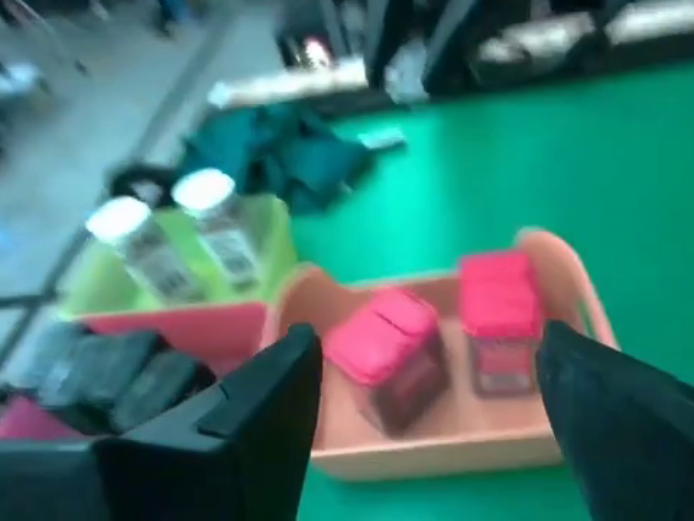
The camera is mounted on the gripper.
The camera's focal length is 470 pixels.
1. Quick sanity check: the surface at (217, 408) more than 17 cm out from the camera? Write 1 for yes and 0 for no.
0
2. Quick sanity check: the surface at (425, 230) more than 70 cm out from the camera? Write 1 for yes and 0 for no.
0
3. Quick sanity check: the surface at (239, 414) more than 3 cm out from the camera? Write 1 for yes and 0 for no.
1
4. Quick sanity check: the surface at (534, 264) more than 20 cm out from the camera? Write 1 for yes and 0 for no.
1
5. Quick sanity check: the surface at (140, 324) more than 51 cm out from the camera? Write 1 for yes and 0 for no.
0
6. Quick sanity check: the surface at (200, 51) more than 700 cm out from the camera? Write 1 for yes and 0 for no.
0
